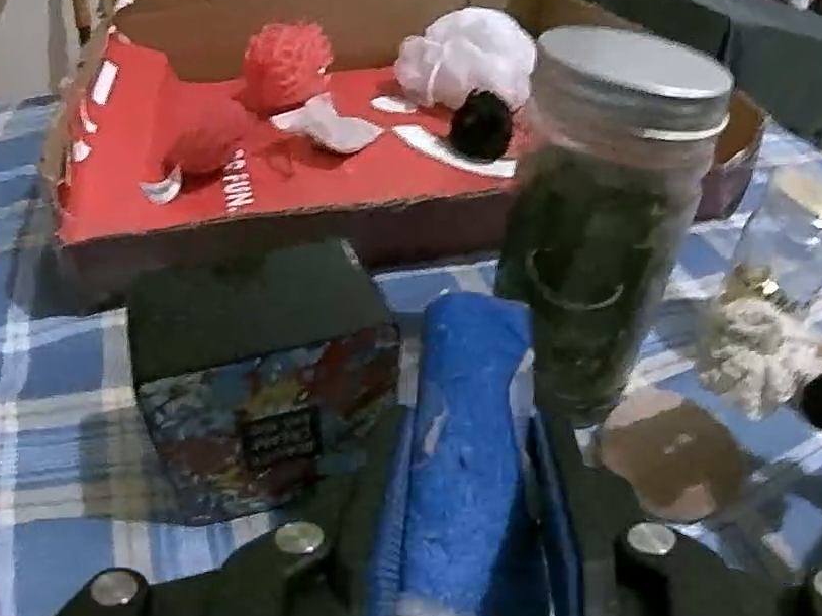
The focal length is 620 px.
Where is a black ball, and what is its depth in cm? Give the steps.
Pixel: (479, 131)
Opposite edges: (471, 159), (493, 93)
Span in the image = √((493 − 471)² + (159 − 93)²) = 70 px
True span ≈ 4.1 cm
Distance from the camera = focal length × true span / span in the image = 620 × 4.1 / 70 = 36.3 cm
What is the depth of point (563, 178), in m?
0.166
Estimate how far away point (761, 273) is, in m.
0.241
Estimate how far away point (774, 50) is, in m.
0.909
